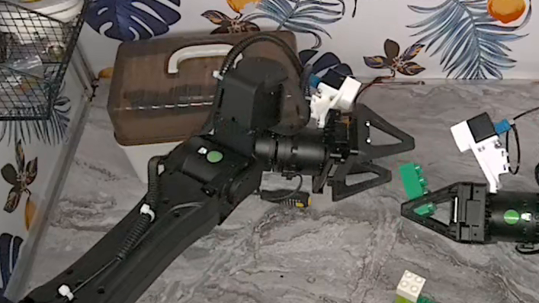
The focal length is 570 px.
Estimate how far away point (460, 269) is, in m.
0.959
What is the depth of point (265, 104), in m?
0.598
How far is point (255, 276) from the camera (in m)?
0.951
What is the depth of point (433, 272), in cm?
96.3
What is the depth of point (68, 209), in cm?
103.8
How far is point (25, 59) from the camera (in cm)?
86.1
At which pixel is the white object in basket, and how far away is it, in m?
(46, 14), 0.813 m
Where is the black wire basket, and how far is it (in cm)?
(2, 28), 82.1 cm
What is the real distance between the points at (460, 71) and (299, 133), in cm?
70.6
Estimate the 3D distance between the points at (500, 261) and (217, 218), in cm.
58.3
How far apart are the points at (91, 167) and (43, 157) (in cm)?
10.4
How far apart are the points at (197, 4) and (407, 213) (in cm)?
68.4
